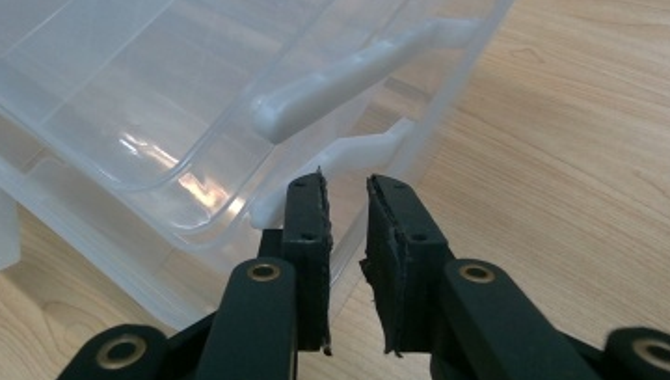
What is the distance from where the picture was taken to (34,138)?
0.797 ft

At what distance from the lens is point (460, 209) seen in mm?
221

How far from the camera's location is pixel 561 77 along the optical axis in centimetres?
25.8

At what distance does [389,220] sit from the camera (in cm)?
8.7

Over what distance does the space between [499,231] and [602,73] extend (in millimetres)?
132

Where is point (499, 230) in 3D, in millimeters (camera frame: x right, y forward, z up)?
(85, 215, -21)

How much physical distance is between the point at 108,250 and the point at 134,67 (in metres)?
0.129

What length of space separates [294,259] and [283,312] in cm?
1.6

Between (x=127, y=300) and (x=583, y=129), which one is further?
(x=583, y=129)

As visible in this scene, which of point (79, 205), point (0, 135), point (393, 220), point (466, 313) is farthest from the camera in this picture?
point (0, 135)

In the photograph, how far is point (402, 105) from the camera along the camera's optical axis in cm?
24.7

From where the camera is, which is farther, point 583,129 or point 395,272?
point 583,129

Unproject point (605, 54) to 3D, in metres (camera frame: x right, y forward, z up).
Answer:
(0.172, 0.265, 0.086)

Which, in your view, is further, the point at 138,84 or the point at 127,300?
the point at 138,84

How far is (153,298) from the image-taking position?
200 millimetres

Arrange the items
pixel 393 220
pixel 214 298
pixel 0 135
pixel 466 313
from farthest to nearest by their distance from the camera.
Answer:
pixel 0 135, pixel 214 298, pixel 393 220, pixel 466 313

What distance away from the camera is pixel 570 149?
23.4 centimetres

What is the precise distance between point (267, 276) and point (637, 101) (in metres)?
0.268

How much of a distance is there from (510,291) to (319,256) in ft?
0.110

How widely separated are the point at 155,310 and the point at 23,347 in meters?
0.069

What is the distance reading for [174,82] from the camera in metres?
0.260

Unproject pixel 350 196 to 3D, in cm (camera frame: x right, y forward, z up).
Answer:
(0.8, 21.9, -0.3)

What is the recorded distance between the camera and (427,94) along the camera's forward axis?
250 mm
